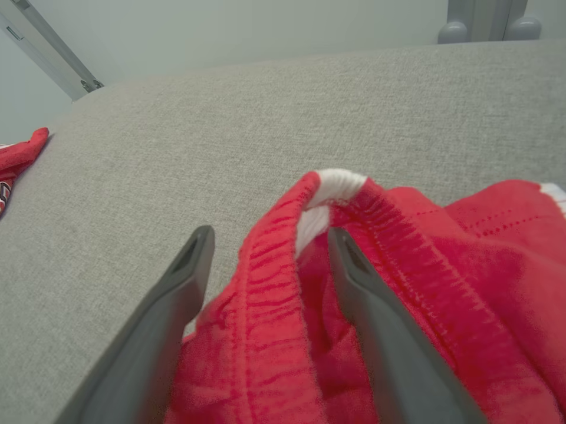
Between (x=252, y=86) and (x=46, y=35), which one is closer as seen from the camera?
(x=252, y=86)

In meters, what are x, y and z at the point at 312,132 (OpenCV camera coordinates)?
(0.019, -0.052, 0.190)

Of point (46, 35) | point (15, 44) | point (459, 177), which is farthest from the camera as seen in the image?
point (46, 35)

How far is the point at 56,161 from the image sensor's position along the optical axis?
30.4 centimetres

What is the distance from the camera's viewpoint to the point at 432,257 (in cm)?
9.7

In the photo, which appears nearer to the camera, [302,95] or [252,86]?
[302,95]

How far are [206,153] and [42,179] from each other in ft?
0.71

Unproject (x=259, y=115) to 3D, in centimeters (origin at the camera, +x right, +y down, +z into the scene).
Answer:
(-1.8, -7.3, 22.0)

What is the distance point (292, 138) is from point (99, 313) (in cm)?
15.9

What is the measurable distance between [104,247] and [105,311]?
0.05 metres

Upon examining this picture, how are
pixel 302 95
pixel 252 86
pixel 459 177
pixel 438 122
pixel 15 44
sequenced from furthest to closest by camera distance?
pixel 15 44 → pixel 252 86 → pixel 302 95 → pixel 438 122 → pixel 459 177

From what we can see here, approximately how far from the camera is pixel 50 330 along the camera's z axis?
0.549ft

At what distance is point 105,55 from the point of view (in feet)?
2.51

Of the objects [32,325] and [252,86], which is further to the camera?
[252,86]

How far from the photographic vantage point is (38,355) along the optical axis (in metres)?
0.16

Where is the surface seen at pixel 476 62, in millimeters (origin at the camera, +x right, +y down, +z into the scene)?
(123, -95, 190)

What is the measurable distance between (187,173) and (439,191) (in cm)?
15.7

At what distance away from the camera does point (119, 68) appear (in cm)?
78.4

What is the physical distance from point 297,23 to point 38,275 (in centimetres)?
54.1

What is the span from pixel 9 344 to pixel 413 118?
295mm

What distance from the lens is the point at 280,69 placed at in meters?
0.27

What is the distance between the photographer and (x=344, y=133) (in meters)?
0.18

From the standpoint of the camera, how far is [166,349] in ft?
0.22
